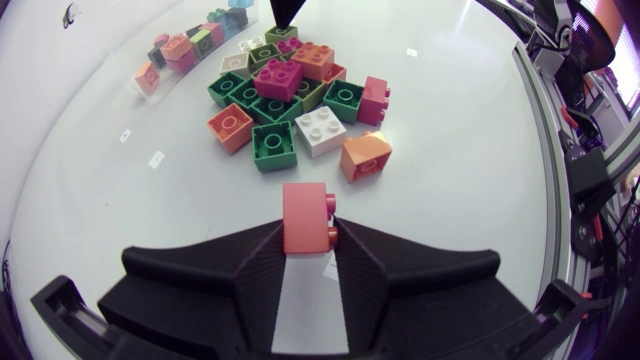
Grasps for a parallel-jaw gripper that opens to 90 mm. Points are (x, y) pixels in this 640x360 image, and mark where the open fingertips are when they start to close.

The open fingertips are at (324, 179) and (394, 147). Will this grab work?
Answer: Yes

